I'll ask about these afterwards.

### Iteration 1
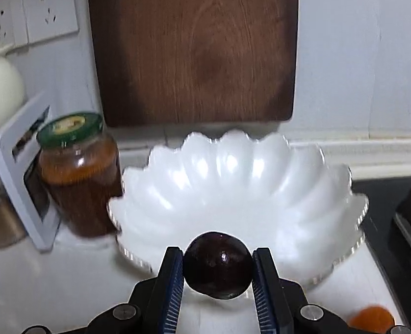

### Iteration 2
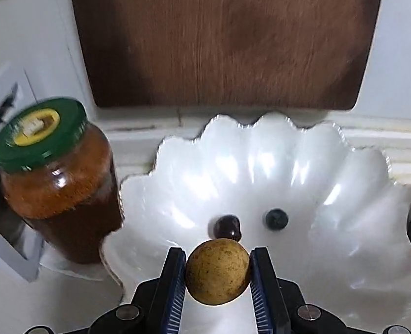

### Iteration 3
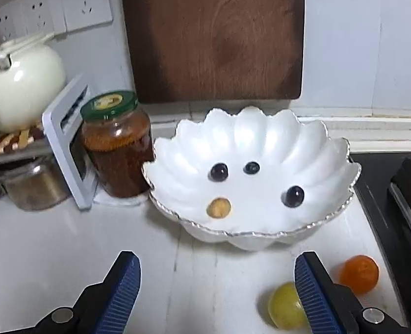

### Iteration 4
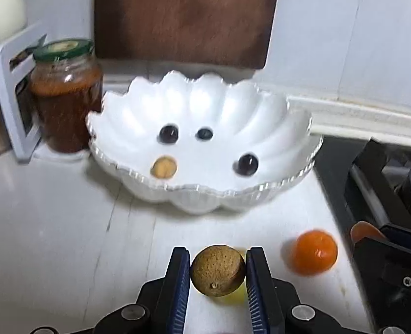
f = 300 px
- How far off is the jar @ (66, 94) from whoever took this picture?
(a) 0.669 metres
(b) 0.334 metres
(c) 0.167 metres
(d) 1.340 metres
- b
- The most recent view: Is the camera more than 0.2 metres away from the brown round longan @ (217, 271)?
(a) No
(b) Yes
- a
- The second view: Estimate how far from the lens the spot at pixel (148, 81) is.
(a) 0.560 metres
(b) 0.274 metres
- b
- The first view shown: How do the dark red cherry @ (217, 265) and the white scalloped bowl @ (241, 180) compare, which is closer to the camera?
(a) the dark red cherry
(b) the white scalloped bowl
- a
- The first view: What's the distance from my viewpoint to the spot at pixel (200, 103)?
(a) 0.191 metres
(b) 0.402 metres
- b
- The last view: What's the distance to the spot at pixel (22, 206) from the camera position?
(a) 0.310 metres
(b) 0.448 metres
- a
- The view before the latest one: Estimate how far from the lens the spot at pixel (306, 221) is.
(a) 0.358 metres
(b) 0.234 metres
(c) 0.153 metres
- a
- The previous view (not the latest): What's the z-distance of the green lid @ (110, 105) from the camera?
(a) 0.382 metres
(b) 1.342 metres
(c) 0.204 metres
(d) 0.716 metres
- a
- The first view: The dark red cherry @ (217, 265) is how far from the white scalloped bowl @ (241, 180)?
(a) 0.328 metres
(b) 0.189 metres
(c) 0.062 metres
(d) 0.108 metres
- a
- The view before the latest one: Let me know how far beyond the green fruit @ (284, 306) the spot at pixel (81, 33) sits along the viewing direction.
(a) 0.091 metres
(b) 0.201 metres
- b
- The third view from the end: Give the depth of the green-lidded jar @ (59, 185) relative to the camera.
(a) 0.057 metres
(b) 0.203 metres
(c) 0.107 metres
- b
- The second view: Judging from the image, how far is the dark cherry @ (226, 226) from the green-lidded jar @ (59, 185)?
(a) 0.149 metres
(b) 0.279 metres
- a
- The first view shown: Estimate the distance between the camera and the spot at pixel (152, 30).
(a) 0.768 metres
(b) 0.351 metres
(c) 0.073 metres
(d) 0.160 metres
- b
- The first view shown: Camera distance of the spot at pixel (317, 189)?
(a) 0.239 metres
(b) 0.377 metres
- b
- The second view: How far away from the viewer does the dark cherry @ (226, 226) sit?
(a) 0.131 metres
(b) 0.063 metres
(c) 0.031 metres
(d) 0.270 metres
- d
